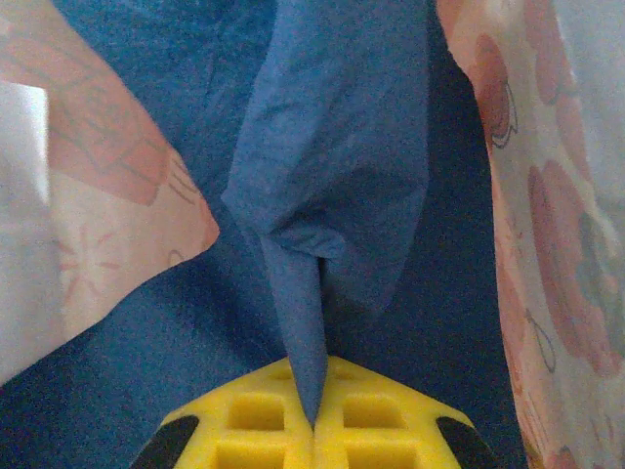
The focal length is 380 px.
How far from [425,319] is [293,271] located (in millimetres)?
62

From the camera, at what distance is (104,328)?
11.1cm

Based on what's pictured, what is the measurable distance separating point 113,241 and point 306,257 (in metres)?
0.071

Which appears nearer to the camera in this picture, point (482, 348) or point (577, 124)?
point (577, 124)

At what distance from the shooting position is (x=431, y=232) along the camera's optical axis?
11.8 cm

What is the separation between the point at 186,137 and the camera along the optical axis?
0.127 metres

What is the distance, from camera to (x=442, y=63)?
12.0 cm

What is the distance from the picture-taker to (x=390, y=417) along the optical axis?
0.231ft

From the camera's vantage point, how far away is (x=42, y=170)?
96 mm

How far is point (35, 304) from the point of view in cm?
9.2

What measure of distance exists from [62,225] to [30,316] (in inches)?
0.96

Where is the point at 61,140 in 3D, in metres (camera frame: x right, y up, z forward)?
(-0.068, 0.024, 0.101)

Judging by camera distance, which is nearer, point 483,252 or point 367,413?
point 367,413

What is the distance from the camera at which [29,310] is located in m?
0.091

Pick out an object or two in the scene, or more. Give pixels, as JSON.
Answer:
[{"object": "blue napkin", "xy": [332, 176]}]

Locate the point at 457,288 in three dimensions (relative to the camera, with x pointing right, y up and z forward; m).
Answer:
(0.044, -0.018, 0.119)

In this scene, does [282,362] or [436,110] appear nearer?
[282,362]

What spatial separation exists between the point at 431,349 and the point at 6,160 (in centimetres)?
12.0
